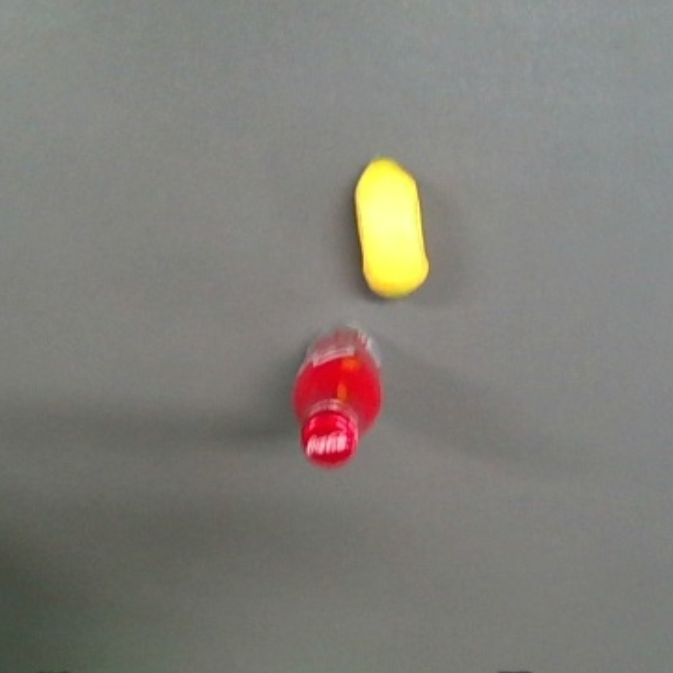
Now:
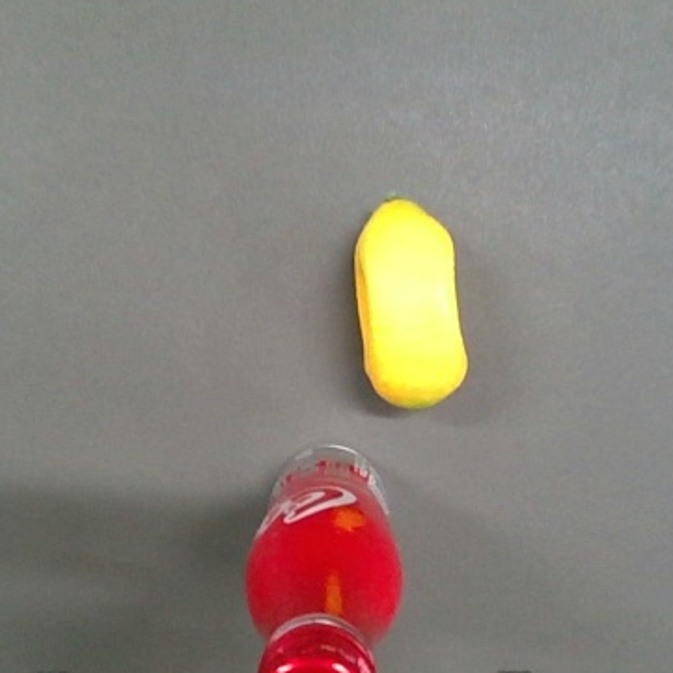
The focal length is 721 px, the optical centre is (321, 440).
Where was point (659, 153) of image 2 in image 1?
[562, 116]
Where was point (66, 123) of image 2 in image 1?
[161, 112]
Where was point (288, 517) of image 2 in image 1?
[314, 363]
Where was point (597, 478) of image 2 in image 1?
[522, 341]
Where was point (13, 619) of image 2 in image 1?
[140, 444]
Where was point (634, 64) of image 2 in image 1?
[544, 53]
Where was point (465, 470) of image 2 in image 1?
[433, 338]
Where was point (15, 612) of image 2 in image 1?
[141, 439]
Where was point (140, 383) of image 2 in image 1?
[217, 285]
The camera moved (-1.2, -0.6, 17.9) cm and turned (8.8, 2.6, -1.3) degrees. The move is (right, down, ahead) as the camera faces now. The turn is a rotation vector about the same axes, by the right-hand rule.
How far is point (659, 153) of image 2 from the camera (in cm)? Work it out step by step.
Match in image 1: (562, 116)
Lens distortion: small
Corrected for the turn = (562, 116) rotated by (-8.8, -2.6, 1.3) degrees = (520, 250)
Disparity in x = 520 - 659 = -139 px
Pixels from centre = 520 - 321 = 199 px
Depth = (focal length * move right - pixels from centre * move ahead) / disparity = (721 * (-1.2) - 199 * 17.9) / (-139) = (-865.2 - 3562.1) / (-139) = -4427.3 / (-139) = 31.9 cm
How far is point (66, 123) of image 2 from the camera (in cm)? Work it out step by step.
Match in image 1: (161, 112)
Lens distortion: small
Corrected for the turn = (161, 112) rotated by (-8.8, -2.6, 1.3) degrees = (142, 232)
Disparity in y = 232 - 123 = 109 px
Pixels from centre = 232 - 440 = -208 px
Depth = (focal length * move down - pixels from centre * move ahead) / disparity = (721 * (-0.6) - (-208) * 17.9) / 109 = (-432.6 - (-3723.2)) / 109 = 3290.6 / 109 = 30.2 cm
